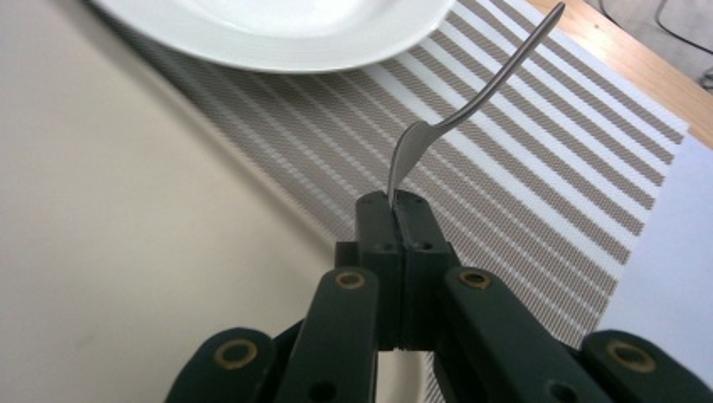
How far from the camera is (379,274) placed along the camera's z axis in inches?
3.23

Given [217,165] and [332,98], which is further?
[332,98]

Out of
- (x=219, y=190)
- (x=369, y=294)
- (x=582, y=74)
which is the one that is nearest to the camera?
(x=369, y=294)

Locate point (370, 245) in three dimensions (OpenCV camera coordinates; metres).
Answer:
(0.003, 0.010, 0.085)

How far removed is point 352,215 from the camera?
172 mm

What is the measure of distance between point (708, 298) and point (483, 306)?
225 mm

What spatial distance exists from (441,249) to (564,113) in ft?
0.655

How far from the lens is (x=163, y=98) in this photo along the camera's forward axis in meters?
0.167

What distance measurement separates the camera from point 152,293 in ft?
0.456

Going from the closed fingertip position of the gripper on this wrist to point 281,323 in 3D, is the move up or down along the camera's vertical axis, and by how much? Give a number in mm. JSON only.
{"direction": "down", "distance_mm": 42}

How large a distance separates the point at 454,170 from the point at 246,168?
10.7cm

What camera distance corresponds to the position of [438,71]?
22.1cm

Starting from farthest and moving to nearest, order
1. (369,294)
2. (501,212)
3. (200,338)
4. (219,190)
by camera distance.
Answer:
(501,212) → (219,190) → (200,338) → (369,294)

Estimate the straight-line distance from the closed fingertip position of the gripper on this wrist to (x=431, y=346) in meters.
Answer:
0.041

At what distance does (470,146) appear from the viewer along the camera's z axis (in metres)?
0.204

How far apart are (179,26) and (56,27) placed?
68 millimetres

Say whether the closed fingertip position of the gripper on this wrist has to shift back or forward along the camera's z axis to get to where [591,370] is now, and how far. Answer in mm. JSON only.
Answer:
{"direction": "back", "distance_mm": 57}

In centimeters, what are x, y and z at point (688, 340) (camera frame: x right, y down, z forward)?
(17.4, 7.3, 19.0)

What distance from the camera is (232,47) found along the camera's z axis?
0.516 feet

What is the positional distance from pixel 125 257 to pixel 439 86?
182 millimetres

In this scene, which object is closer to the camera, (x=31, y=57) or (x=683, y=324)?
(x=31, y=57)

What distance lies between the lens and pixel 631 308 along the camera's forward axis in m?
0.189

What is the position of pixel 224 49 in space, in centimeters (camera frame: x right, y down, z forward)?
(-5.6, -6.5, 15.5)

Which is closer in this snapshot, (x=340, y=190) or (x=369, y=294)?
(x=369, y=294)

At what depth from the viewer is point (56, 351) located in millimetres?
126

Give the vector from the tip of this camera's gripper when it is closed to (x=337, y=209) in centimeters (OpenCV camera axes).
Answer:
(-1.8, -0.3, 5.9)

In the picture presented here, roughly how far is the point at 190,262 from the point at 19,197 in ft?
0.231
